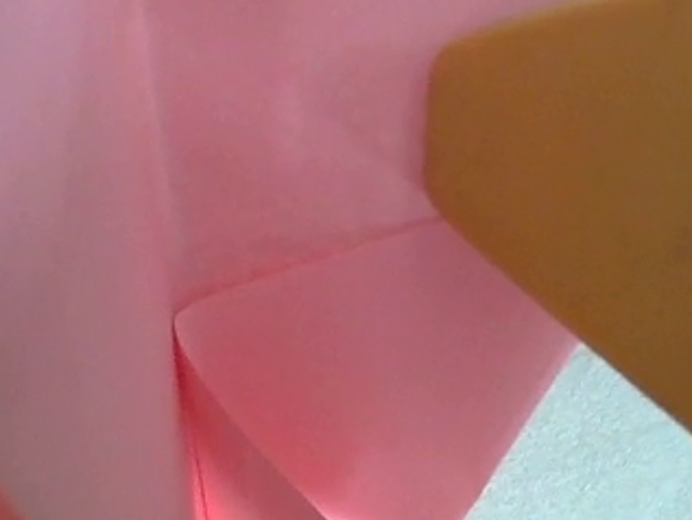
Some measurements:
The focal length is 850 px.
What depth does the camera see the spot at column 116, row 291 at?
79 millimeters.

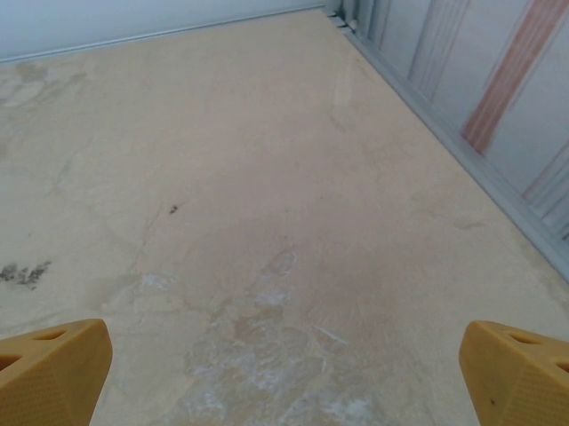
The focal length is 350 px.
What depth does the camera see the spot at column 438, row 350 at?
190 millimeters.

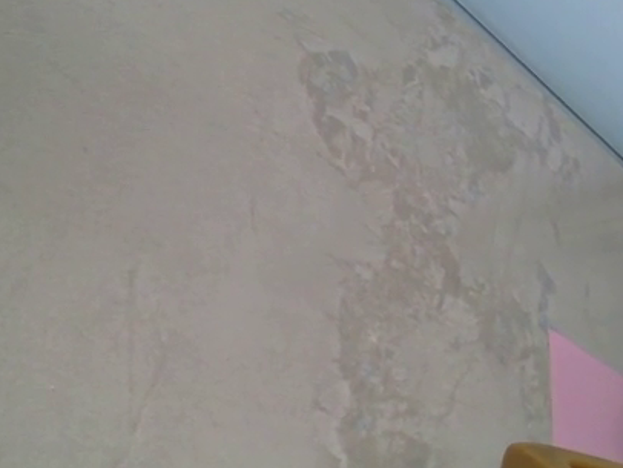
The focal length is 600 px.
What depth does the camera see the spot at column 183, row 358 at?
238 millimeters.

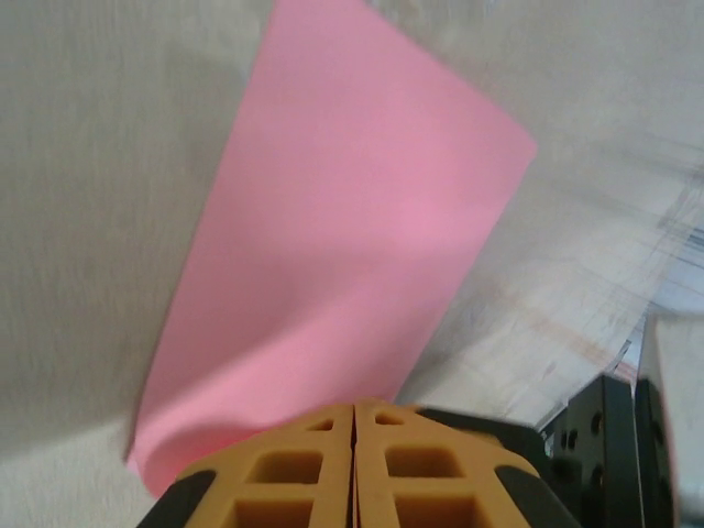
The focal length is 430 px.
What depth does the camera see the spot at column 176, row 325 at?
83 millimeters.

